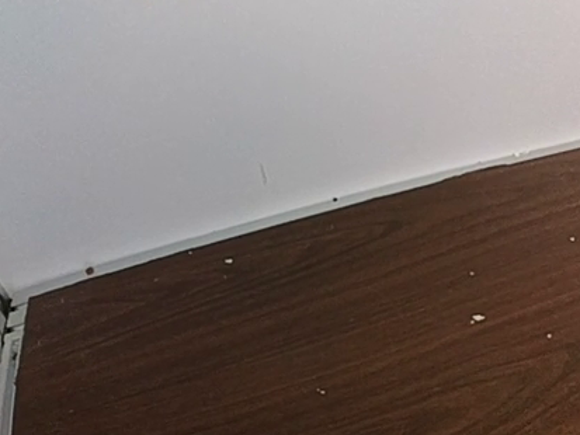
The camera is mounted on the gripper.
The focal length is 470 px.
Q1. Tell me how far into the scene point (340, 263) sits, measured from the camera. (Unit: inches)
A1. Approx. 15.4 in

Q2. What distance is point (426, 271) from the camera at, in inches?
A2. Approx. 14.5 in

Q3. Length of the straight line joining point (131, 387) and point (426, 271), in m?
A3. Approx. 0.245 m

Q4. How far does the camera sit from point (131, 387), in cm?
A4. Approx. 31.4 cm

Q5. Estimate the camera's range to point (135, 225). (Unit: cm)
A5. Approx. 44.5 cm

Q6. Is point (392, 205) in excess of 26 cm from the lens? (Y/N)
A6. Y

